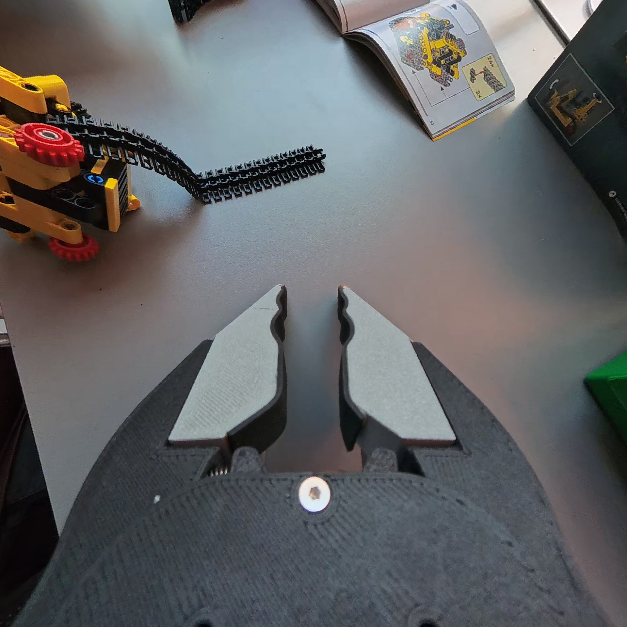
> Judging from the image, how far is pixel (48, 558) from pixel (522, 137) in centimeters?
Roughly 53.3 cm
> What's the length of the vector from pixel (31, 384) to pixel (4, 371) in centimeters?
Roughly 12.5 cm
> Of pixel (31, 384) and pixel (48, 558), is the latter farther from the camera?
Yes
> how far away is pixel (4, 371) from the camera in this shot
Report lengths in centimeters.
Roughly 20.0 cm
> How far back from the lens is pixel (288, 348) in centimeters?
Roughly 14.7 cm
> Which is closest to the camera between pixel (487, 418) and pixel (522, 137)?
Pixel (487, 418)
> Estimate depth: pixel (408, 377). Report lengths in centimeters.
Roughly 8.0 cm
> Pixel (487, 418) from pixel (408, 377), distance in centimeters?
Roughly 2.1 cm
